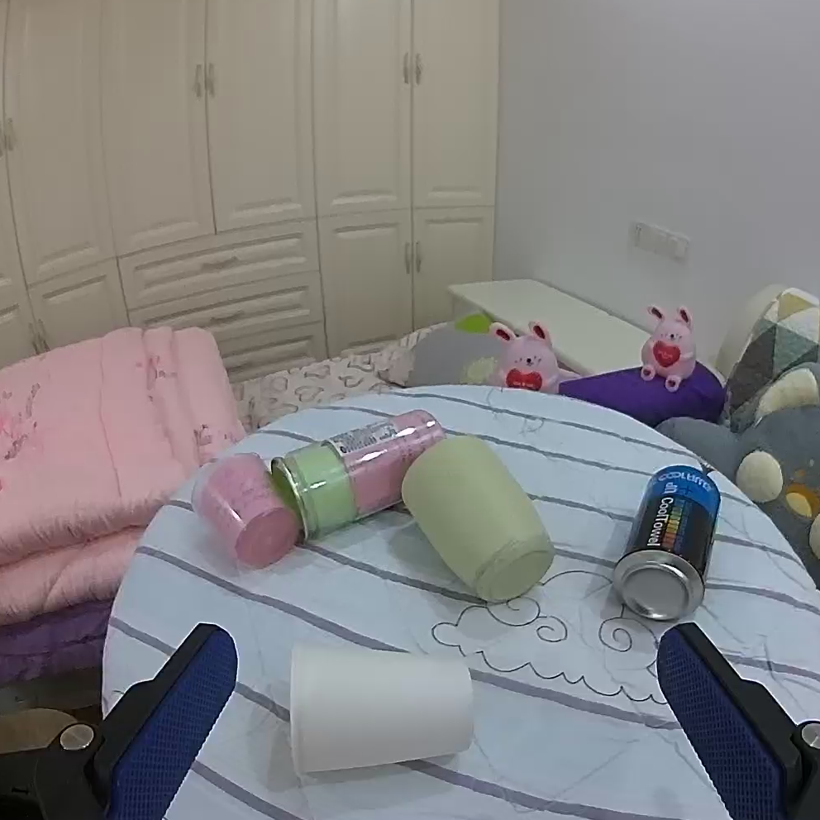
(1) If the green cup @ (461, 494) were moved to exactly where the white paper cup @ (360, 707) is, would it look smaller in the photo?
A: no
B: yes
Solution: A
(2) Assuming identical actual sizes, which would cover fewer pixels: the white paper cup @ (360, 707) or the green cup @ (461, 494)?
A: the white paper cup
B: the green cup
Solution: B
